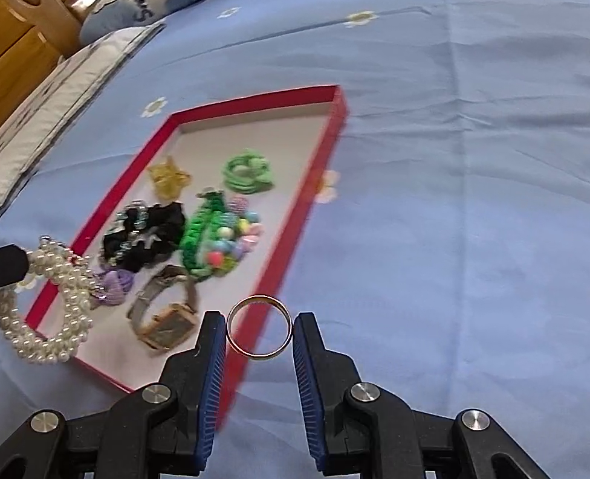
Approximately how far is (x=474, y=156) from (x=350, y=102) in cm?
13.5

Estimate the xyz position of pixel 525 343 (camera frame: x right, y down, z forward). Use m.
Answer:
(0.116, 0.052, 0.156)

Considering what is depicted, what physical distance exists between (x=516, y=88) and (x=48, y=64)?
3.942 ft

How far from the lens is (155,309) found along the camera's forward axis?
0.835 feet

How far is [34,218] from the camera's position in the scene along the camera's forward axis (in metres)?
0.441

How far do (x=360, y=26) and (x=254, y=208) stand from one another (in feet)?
0.982

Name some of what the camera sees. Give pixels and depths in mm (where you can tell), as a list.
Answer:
- gold ring [259,325]
- red-rimmed box [277,278]: 228 mm
- watch [166,317]: 214 mm
- pearl bracelet [54,314]

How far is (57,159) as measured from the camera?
1.784ft

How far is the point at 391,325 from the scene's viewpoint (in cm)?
19.1

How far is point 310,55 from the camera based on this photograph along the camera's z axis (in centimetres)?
41.2

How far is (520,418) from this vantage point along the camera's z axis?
5.32 inches

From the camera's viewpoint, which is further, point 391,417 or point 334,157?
point 334,157

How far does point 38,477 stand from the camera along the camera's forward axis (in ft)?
0.147

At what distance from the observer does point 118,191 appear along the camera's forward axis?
0.345 metres

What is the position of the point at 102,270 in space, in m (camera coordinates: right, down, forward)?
(-0.168, 0.028, 0.296)

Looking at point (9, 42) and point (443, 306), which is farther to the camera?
point (9, 42)

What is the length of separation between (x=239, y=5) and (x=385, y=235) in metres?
0.657

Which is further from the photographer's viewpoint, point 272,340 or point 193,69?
point 193,69
